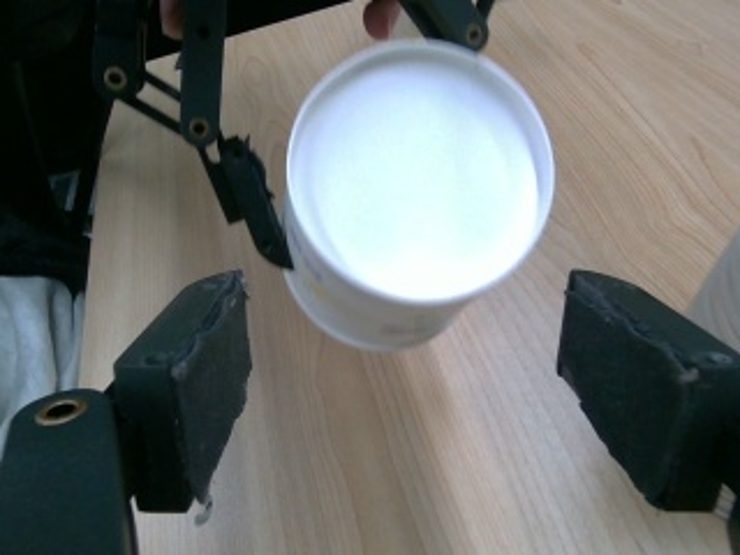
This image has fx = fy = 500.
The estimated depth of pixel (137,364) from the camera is 2.6 inches.
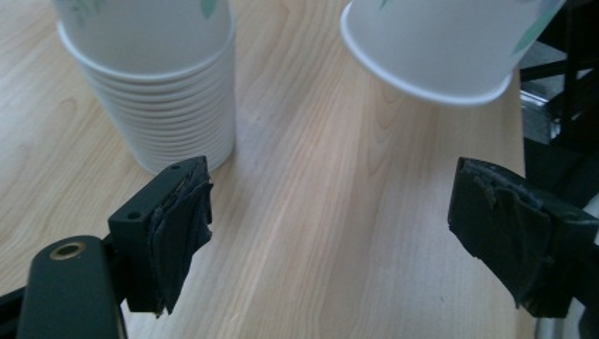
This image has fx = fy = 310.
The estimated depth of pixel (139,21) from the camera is 4.1 inches.
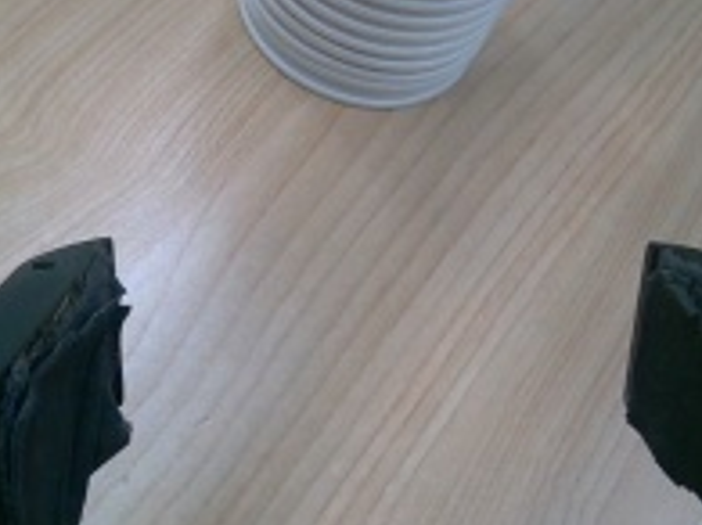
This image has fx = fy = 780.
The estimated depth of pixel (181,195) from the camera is 7.5 inches.
